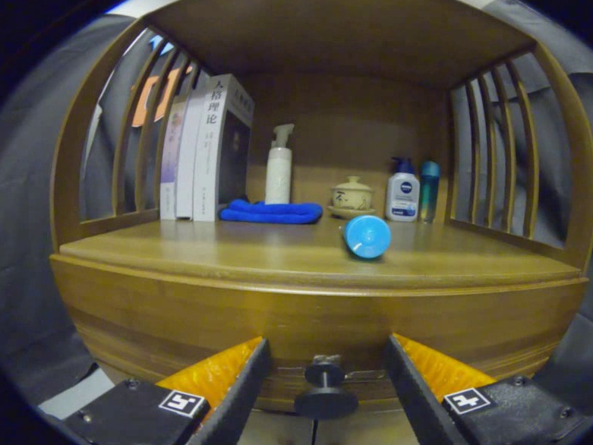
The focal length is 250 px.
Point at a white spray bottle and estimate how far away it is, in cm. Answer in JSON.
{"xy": [279, 165], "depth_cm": 39.7}
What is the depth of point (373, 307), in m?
0.132
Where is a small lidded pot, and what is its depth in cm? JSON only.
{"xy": [353, 195], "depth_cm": 39.8}
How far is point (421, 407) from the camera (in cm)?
7.1
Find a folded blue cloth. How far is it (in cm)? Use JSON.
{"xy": [271, 211], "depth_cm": 34.1}
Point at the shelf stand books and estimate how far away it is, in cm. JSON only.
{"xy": [209, 149], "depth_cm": 28.6}
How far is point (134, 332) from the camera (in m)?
0.135
